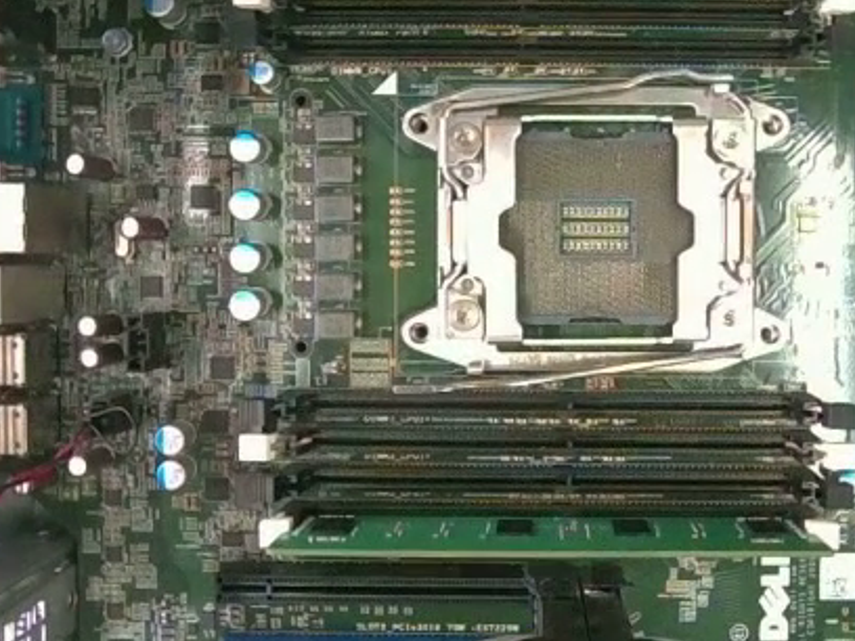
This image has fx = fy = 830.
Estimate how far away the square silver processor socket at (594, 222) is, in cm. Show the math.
Physical size ≈ 8.4 cm
Edge pixels: (439, 222), (755, 222)
Size in pixels = 755 − 439 = 316 px
Distance = focal length × physical size ÷ size in pixels = 830 × 8.4 ÷ 316 = 22.1 cm
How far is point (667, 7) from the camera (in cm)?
21.8
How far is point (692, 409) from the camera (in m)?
0.22
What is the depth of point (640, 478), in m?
0.22
